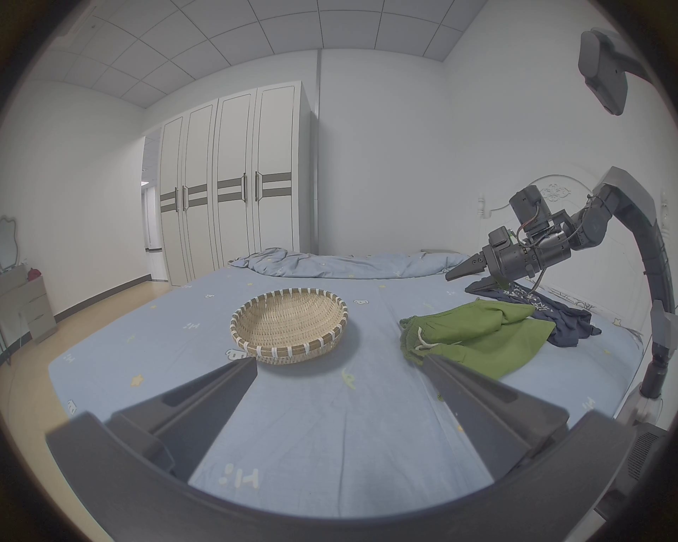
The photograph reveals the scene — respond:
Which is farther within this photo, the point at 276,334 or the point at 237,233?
the point at 237,233

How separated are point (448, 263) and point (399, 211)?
964mm

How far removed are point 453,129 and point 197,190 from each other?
8.824 ft

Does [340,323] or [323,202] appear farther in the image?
[323,202]

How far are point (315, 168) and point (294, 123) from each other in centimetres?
55.1

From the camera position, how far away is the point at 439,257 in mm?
1039

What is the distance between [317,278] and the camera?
88.6 centimetres

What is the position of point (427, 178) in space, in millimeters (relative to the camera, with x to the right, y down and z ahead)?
(926, -982, 1693)

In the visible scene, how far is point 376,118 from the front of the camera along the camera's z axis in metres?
1.540

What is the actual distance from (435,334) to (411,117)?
2187mm

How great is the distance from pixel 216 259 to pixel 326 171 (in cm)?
136.2

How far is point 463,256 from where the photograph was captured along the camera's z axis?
1.057 metres

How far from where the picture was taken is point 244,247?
143.1cm

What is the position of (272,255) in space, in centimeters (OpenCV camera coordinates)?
(-41.8, -9.9, 110.6)

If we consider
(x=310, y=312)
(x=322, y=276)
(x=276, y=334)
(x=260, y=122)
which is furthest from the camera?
(x=260, y=122)

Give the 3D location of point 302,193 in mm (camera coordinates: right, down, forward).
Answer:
(-306, -657, 1456)

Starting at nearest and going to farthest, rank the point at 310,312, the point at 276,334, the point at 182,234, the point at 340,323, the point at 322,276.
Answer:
the point at 340,323, the point at 276,334, the point at 310,312, the point at 322,276, the point at 182,234

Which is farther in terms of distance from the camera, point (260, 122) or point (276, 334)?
point (260, 122)

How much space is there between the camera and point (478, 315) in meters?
0.454

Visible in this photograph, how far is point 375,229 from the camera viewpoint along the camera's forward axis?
1853 millimetres

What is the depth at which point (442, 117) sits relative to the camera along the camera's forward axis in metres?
1.471

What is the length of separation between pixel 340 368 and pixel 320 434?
0.141 meters

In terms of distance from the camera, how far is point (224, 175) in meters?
1.261
